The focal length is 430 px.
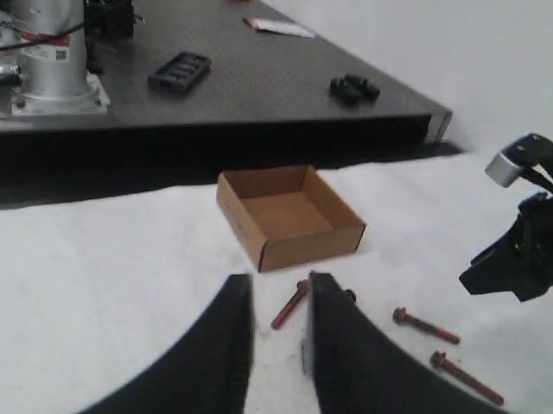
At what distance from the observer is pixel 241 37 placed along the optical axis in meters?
1.185

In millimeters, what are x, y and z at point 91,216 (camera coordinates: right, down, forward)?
(-226, 33, 523)

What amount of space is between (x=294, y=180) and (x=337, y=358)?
1.839ft

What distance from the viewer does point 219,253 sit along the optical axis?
1.679 ft

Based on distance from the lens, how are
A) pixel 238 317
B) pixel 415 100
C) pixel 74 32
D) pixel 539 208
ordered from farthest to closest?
pixel 415 100
pixel 74 32
pixel 539 208
pixel 238 317

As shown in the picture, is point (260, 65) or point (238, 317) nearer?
point (238, 317)

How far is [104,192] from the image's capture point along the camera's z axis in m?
0.572

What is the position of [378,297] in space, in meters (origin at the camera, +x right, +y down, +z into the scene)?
(0.118, 0.128, 0.500)

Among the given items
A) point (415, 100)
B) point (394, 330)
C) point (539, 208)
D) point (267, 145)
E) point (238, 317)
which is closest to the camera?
point (238, 317)

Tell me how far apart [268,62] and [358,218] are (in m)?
0.601

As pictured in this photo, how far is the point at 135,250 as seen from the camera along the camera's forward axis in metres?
0.488

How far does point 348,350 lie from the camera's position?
8.0 cm

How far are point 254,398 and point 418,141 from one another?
3.028ft

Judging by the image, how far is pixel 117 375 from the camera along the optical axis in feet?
1.191

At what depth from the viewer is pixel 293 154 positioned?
30.64 inches

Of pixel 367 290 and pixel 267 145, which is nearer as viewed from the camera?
pixel 367 290

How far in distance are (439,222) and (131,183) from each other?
0.462m

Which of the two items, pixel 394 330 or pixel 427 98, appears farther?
pixel 427 98

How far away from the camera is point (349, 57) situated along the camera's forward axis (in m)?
1.203

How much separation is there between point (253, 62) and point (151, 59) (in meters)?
0.235

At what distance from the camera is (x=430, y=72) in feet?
3.149

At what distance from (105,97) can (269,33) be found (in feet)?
2.344

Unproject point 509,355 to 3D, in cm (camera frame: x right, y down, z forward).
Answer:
(24.9, 17.9, 46.1)
